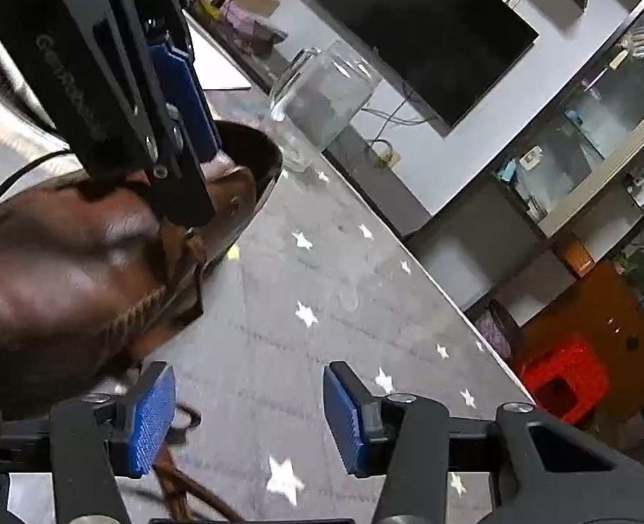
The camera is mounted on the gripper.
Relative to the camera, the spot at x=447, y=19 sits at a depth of 2.2 m.
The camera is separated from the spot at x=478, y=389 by 0.5 m.
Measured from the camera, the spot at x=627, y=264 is 2.2 m away.
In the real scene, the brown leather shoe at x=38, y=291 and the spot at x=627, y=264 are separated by 2.6 m, point to point.
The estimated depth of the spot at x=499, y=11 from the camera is 2.1 m.
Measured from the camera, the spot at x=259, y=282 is 0.4 m away.
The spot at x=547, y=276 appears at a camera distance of 2.2 m.
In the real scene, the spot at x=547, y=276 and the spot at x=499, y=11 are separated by 1.2 m, point to point.
